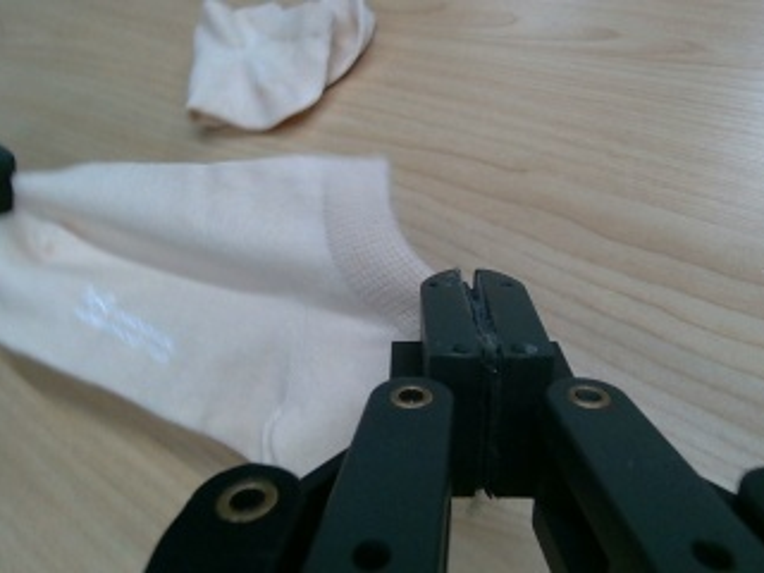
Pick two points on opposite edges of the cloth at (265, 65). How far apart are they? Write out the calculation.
Actual size ≈ 7.8 cm
Opposite edges: (194, 65), (352, 65)
Size in the image = 352 - 194 = 158 px
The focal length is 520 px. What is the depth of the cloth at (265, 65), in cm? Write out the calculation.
Distance from the camera = focal length × actual size / size in the image = 520 × 7.8 / 158 = 25.7 cm
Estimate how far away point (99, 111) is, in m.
0.277
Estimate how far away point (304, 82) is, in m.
0.240
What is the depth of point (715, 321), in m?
0.154
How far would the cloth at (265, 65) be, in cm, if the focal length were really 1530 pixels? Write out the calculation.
Distance from the camera = focal length × actual size / size in the image = 1530 × 7.8 / 158 = 75.5 cm
